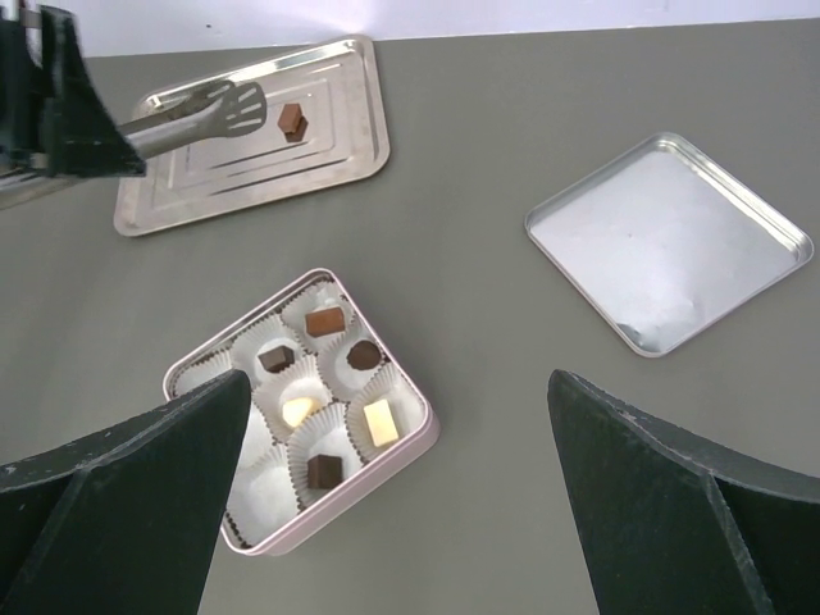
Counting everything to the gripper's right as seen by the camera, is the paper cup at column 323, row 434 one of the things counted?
no
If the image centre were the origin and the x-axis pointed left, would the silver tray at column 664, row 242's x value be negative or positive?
negative
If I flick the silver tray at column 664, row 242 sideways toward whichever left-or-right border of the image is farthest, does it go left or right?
left
